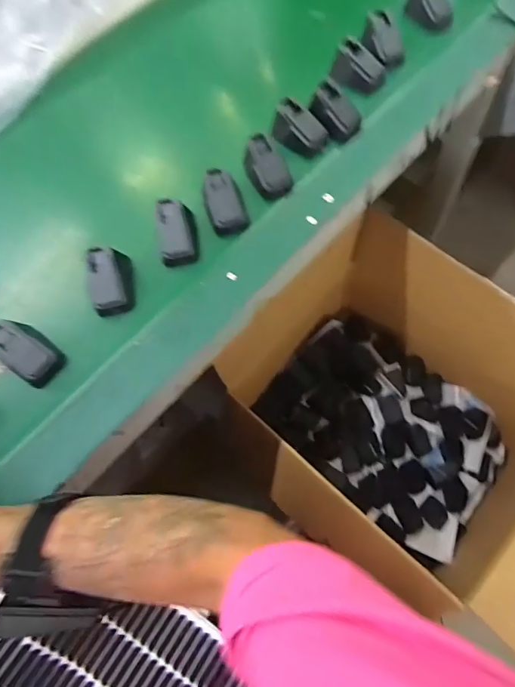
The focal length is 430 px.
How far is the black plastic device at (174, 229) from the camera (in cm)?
47.8
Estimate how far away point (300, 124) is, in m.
0.505
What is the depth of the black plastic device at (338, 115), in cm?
52.5
